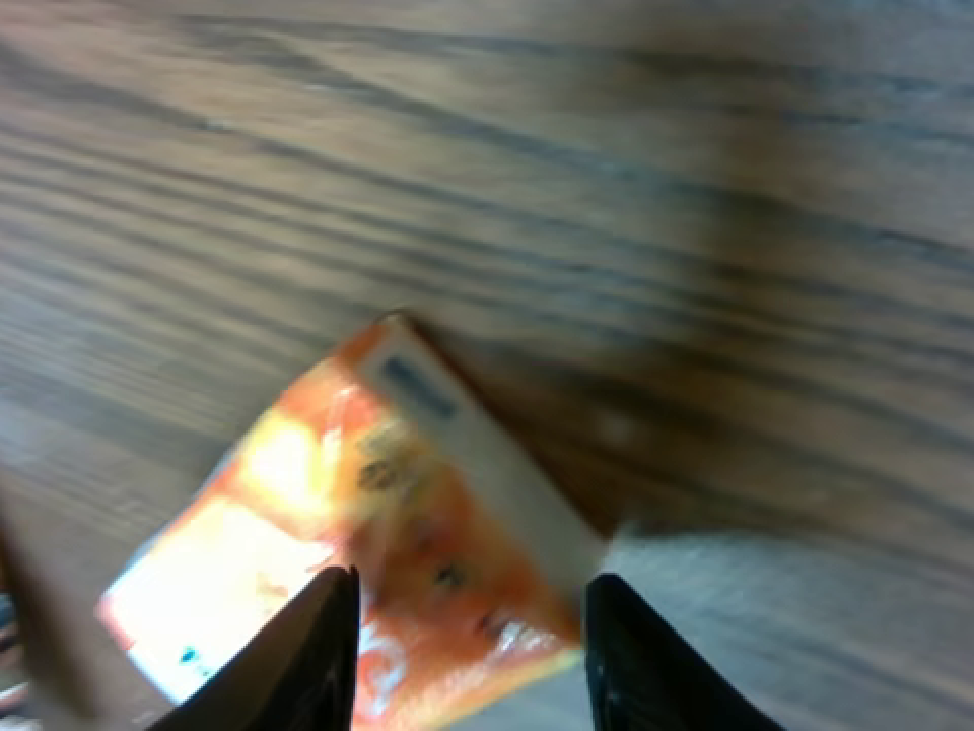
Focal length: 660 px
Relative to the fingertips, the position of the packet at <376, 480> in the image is higher.
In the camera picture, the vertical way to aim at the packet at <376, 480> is up.
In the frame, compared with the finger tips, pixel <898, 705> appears lower.
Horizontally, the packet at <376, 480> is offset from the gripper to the left.
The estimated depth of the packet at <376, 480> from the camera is 9 cm.
